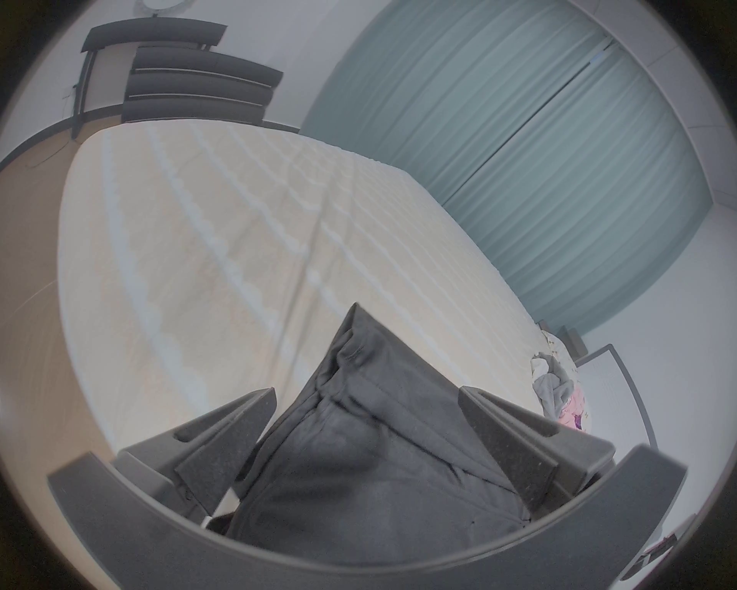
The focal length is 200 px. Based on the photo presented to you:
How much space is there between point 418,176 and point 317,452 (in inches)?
67.49

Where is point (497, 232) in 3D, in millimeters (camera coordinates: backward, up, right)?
(-1299, 471, 973)

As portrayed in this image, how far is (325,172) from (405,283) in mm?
297

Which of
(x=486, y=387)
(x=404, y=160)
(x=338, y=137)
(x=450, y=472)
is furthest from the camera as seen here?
(x=338, y=137)

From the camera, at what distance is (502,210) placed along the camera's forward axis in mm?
1216

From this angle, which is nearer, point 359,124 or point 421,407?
point 421,407

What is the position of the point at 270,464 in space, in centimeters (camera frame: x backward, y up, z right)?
(-8.9, -10.1, -5.8)

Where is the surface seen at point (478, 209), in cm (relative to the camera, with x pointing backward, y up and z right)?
(-130.2, 63.7, 82.3)

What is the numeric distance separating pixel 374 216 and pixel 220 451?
0.407 metres

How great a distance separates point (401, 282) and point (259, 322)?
0.714 ft

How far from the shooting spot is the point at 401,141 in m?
1.334

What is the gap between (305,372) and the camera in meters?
0.147

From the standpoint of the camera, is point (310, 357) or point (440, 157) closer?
point (310, 357)

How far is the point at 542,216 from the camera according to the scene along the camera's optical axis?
1083 mm

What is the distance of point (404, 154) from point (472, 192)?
611 mm

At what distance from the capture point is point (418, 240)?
467 mm

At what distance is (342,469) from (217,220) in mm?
242

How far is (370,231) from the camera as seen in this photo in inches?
13.44

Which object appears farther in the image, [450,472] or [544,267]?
[544,267]

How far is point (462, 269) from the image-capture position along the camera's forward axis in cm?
57.1

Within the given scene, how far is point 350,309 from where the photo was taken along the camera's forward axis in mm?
195

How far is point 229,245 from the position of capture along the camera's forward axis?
159 mm

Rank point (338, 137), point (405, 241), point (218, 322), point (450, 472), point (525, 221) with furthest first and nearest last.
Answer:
point (338, 137)
point (525, 221)
point (405, 241)
point (450, 472)
point (218, 322)
